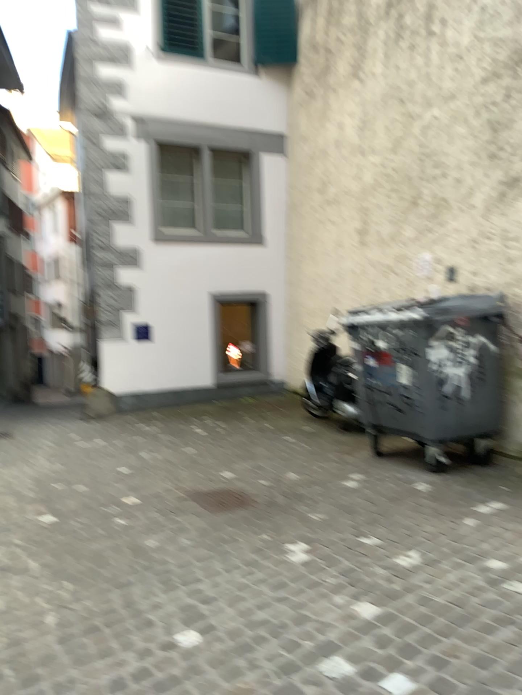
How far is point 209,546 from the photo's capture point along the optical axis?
3395 mm

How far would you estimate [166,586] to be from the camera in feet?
9.66

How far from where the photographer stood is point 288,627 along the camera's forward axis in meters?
2.40

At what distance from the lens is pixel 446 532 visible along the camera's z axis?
3.25m

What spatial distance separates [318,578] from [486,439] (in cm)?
210

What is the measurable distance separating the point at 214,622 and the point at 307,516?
1328mm

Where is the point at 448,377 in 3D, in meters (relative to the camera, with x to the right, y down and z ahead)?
(1.40, 0.28, 4.28)

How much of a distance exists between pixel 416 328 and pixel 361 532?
5.54 feet

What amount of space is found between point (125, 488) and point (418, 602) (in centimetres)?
271

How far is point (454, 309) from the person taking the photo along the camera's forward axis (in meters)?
4.32

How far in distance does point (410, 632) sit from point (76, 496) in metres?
2.87

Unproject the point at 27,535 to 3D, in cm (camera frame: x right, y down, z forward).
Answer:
(-150, 126, 372)

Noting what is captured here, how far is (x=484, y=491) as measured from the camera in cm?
391

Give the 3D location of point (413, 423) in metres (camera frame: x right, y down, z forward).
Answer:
(1.20, 0.66, 4.52)

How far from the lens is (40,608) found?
2869 millimetres

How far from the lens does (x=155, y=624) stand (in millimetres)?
2594

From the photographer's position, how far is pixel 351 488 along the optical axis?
424cm
